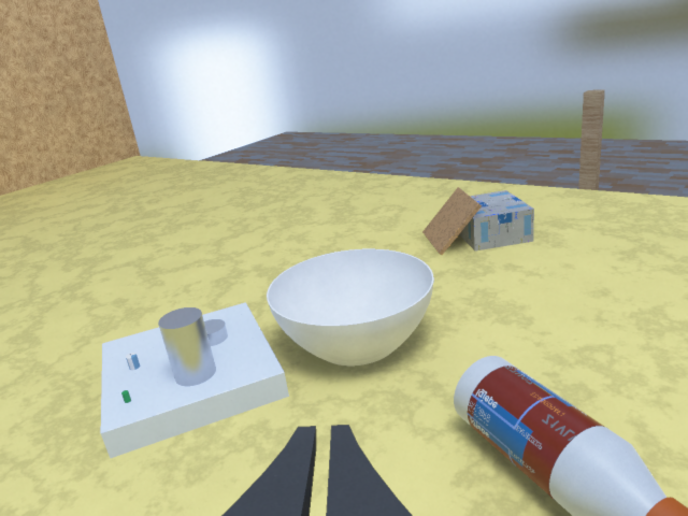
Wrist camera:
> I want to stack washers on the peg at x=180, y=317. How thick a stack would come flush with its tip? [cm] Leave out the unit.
5
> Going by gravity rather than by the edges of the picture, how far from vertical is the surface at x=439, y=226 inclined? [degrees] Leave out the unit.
43
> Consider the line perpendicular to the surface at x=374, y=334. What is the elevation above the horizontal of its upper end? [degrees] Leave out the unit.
18
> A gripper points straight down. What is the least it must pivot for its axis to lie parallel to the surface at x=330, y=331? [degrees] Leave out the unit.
7
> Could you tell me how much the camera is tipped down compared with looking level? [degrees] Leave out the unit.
23
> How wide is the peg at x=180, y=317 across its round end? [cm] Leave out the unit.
3
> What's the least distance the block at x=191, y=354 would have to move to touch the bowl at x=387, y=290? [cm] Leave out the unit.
2
